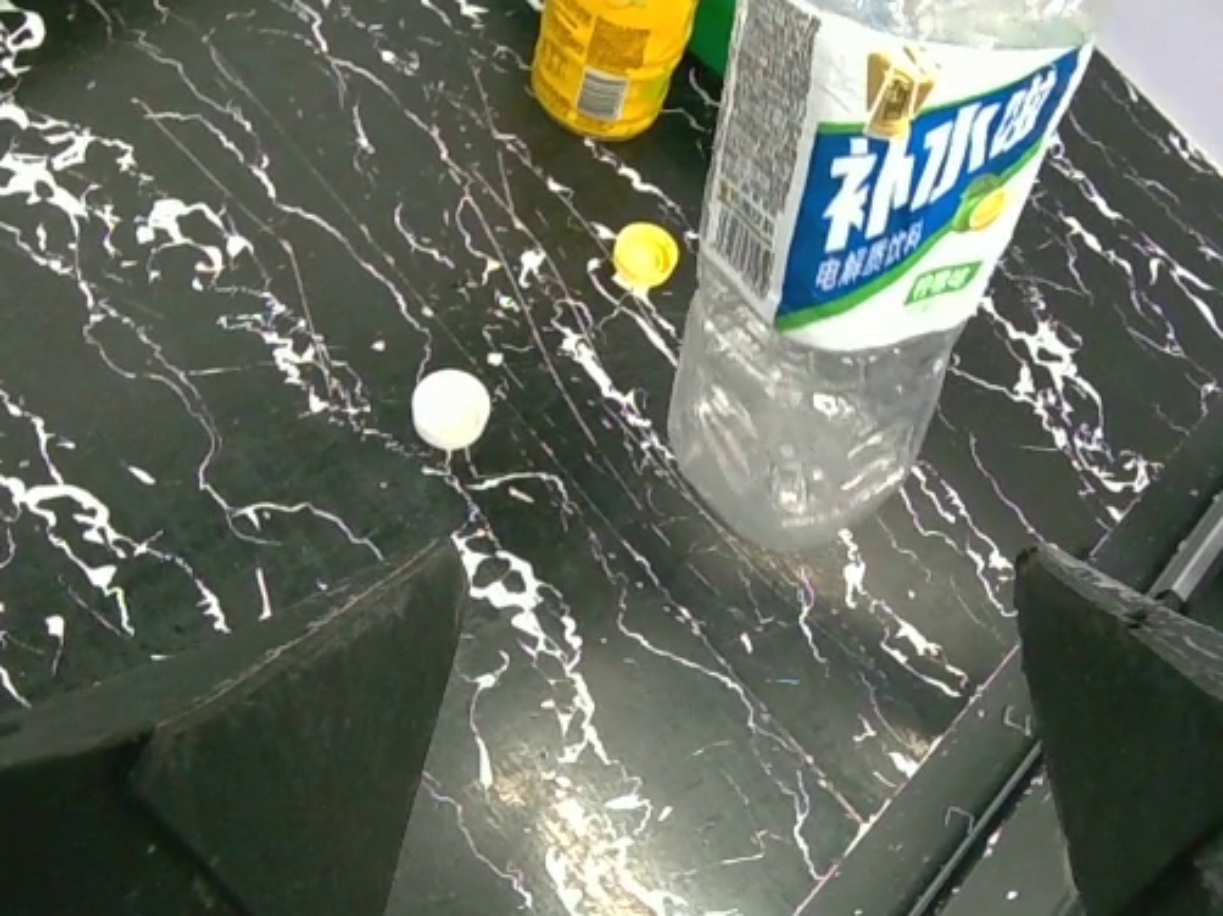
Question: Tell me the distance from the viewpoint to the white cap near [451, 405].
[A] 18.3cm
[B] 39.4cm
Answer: [B]

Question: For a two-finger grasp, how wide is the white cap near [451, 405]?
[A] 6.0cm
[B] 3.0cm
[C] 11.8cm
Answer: [B]

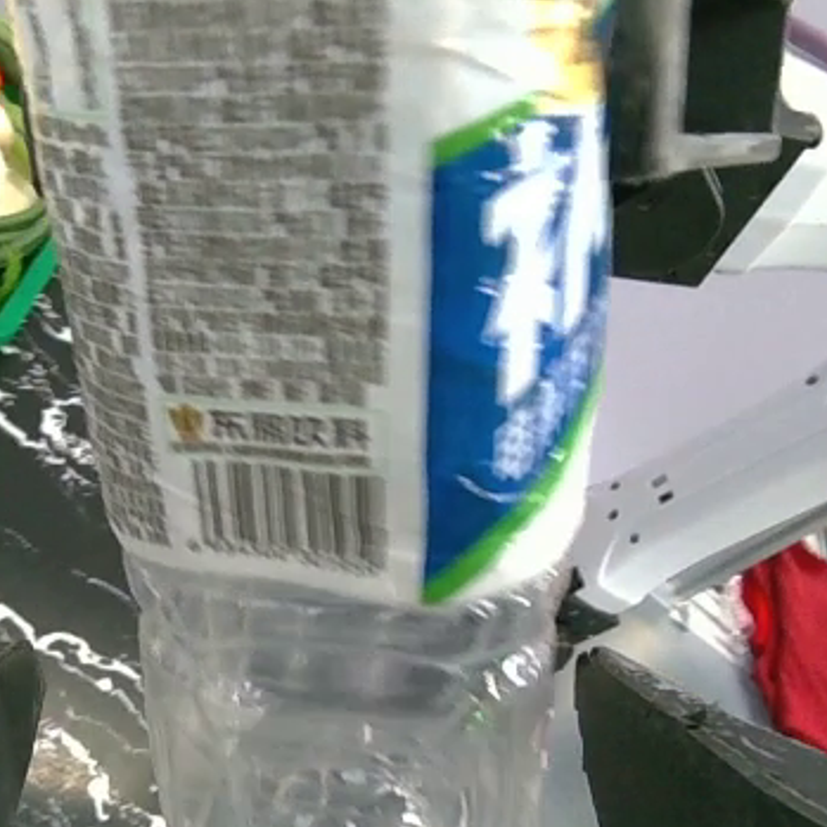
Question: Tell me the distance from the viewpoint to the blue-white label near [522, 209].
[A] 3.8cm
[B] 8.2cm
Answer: [B]

